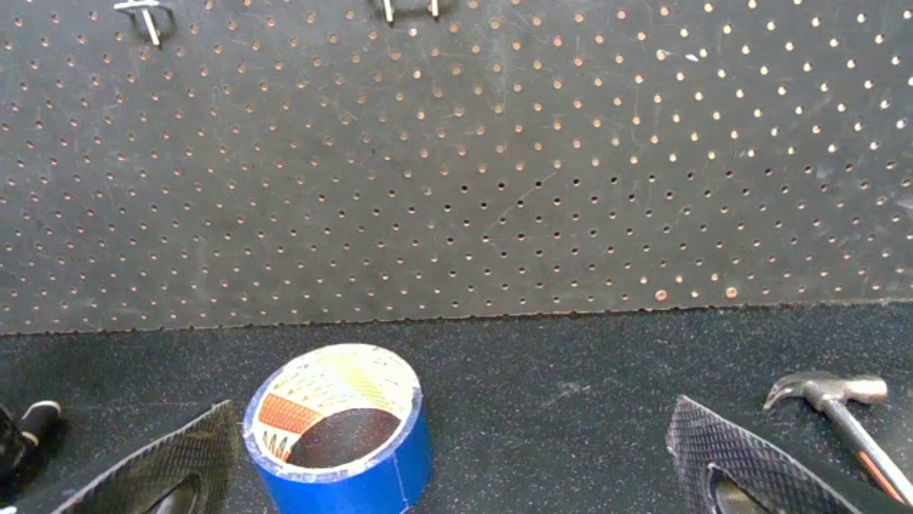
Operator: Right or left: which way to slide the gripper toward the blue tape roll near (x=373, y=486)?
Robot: left
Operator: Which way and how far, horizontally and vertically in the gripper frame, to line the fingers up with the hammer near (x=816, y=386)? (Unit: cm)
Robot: 21.0 cm to the right, 11.9 cm down
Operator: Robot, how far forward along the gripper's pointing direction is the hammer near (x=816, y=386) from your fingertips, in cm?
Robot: roughly 13.6 cm
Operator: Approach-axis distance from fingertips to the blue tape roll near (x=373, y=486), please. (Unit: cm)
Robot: roughly 7.1 cm
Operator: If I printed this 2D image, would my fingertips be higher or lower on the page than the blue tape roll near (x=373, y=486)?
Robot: higher
